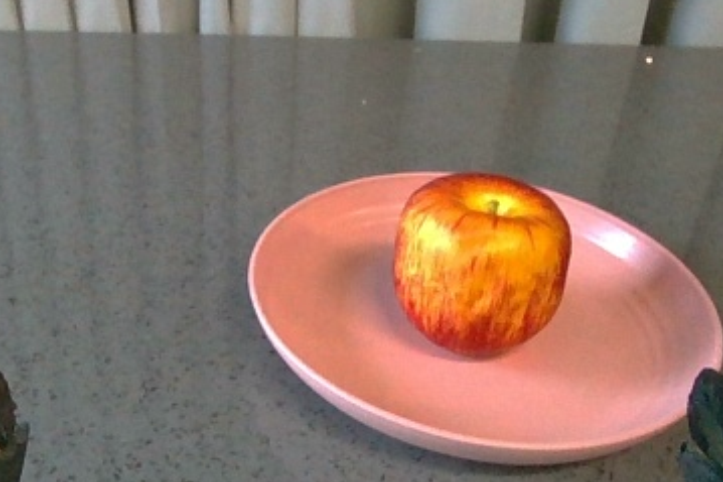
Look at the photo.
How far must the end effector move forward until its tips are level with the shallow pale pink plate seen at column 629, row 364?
Roughly 17.4 centimeters

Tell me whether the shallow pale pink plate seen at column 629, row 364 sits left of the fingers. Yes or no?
No

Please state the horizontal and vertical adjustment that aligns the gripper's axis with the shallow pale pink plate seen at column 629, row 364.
Right 14.0 centimeters and down 14.7 centimeters

